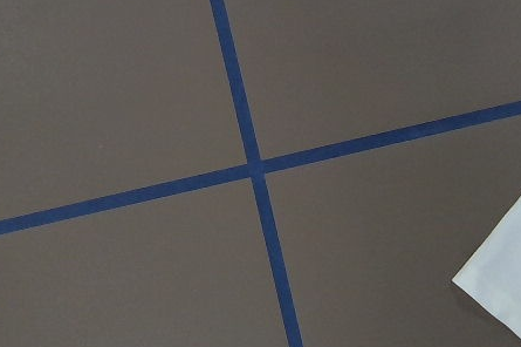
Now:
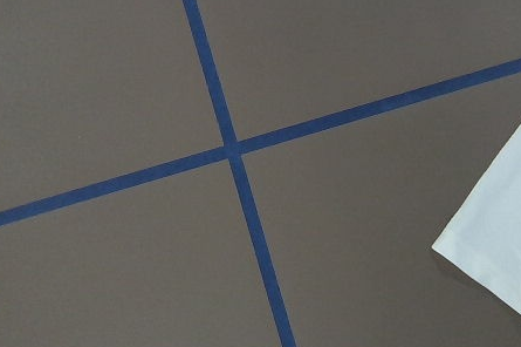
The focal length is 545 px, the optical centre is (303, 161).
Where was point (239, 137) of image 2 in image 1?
[263, 156]
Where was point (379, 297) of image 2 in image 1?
[395, 327]
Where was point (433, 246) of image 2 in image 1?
[454, 280]
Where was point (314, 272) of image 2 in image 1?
[331, 298]
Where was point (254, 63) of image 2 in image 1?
[283, 81]
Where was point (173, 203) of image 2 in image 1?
[193, 219]
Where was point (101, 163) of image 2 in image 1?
[122, 174]
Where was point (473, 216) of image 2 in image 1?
[496, 251]
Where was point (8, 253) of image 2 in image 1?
[24, 259]
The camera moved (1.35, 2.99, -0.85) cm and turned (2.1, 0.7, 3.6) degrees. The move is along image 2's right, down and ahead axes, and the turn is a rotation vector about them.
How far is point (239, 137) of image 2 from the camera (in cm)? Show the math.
In image 1: (263, 156)
Lens distortion: small
Corrected for the turn = (263, 156) rotated by (-2.1, -0.7, -3.6) degrees = (257, 179)
Parallax in y = 179 - 137 = 42 px
Pixels from centre = 179 - 161 = 18 px
Depth = (focal length * move down - pixels from centre * move ahead) / parallax = (545 * 2.99 - 18 * (-0.85)) / 42 = (1629.55 - (-15.3)) / 42 = 1644.85 / 42 = 39.2 cm
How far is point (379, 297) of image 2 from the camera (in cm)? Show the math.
In image 1: (395, 327)
Lens distortion: small
Corrected for the turn = (395, 327) rotated by (-2.1, -0.7, -3.6) degrees = (400, 343)
Parallax in y = 343 - 297 = 46 px
Pixels from centre = 343 - 161 = 182 px
Depth = (focal length * move down - pixels from centre * move ahead) / parallax = (545 * 2.99 - 182 * (-0.85)) / 46 = (1629.55 - (-154.7)) / 46 = 1784.25 / 46 = 38.8 cm
